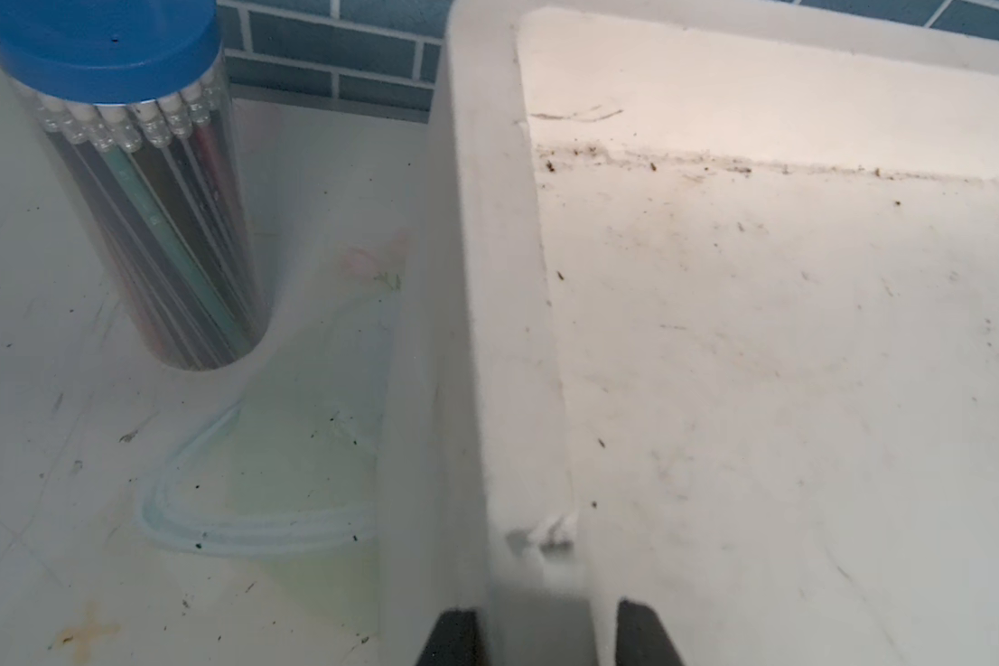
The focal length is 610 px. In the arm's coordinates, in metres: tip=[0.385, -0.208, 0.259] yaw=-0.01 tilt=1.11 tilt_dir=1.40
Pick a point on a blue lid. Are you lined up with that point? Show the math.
Blue lid: pixel (91, 4)
Spot straight below the gripper: (545, 616)
Gap right in the image ~ -0.137 m
Gap up in the image ~ 0.164 m
Image right, in the arm's axes = (cos(yaw), sin(yaw)) = (cos(-0.01), sin(-0.01)) = (1.000, -0.010)
Image up, in the arm's axes = (-sin(yaw), cos(yaw)) = (0.010, 1.000)
Move = gap right * image right + gap up * image up = -0.137 * (1.000, -0.010) + 0.164 * (0.010, 1.000) = (-0.135, 0.165) m
New position = tip + move = (0.385, -0.208) + (-0.135, 0.165) = (0.250, -0.043) m
Distance to move = sqrt((-0.135)**2 + 0.165**2) = 0.213 m
Lined up (within 0.02 m)? 0.213 >= 0.02, so no
